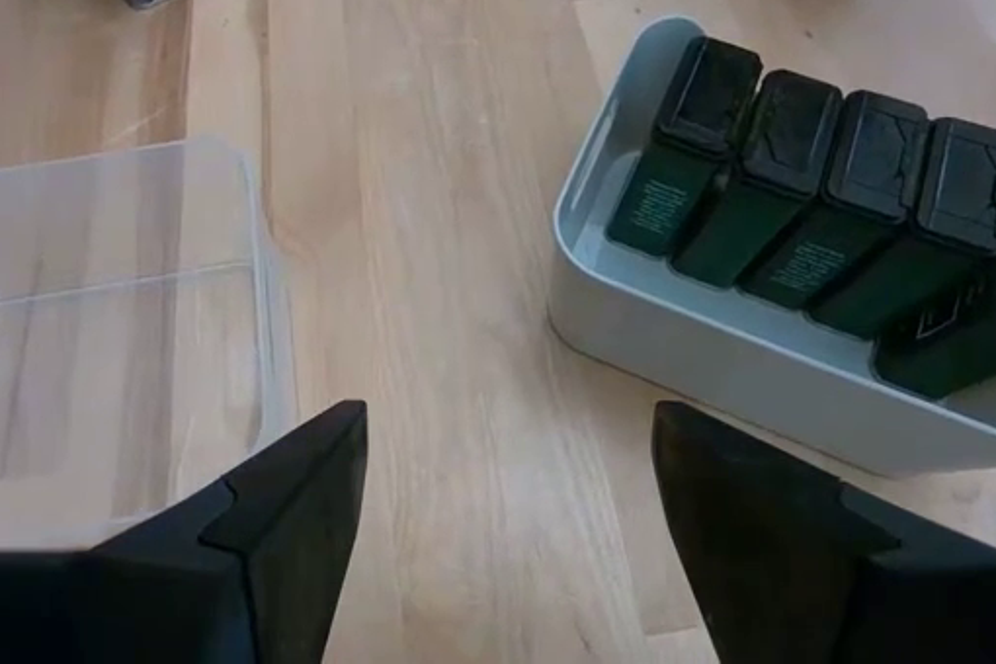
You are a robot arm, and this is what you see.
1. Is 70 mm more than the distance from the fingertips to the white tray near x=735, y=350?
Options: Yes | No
No
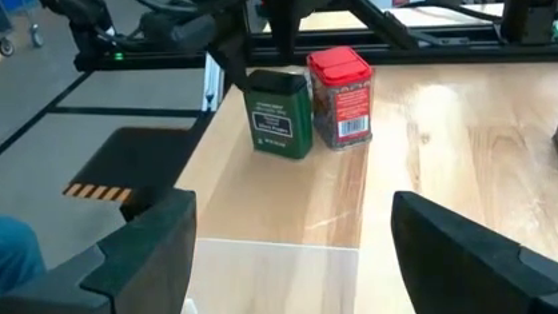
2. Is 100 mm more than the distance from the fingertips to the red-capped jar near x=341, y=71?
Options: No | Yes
No
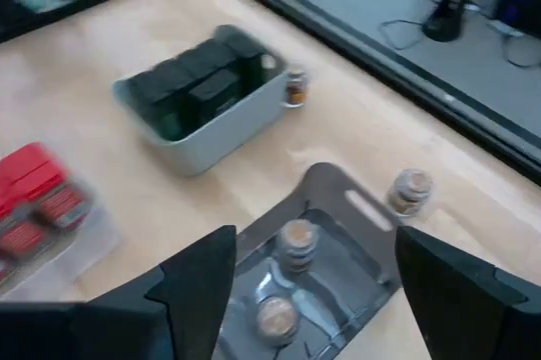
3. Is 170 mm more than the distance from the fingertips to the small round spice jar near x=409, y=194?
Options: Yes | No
No
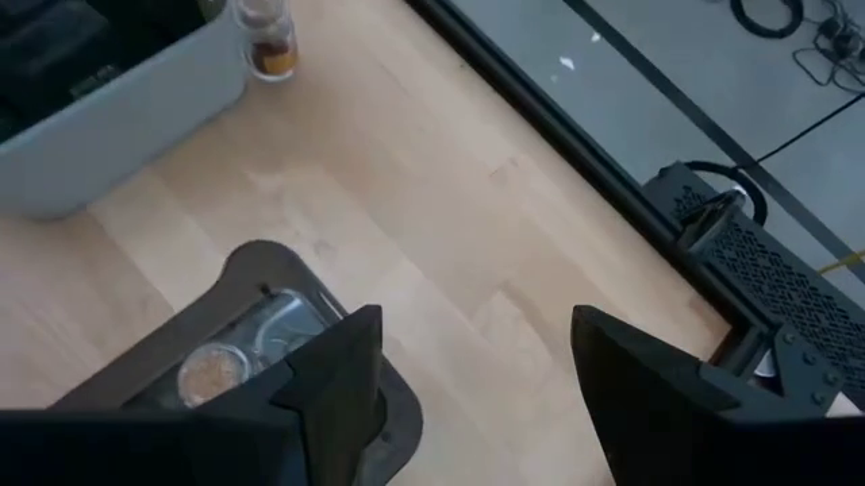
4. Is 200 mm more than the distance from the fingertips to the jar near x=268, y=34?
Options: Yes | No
No
